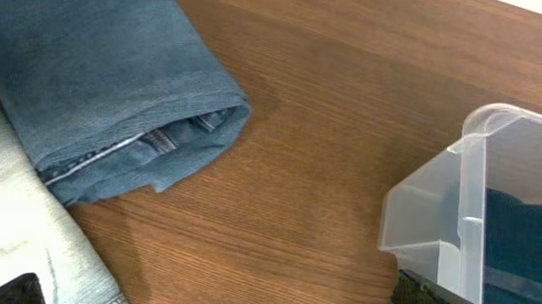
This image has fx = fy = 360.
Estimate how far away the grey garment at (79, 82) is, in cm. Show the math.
Real size ≈ 18.1 cm
Edge pixels: (10, 118), (192, 25)
Apparent size = √((192 − 10)² + (118 − 25)²) = 204 px
Distance = focal length × real size ÷ apparent size = 360 × 18.1 ÷ 204 = 31.9 cm
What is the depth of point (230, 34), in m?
0.40
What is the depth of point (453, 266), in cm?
21.5
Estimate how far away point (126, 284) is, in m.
0.30
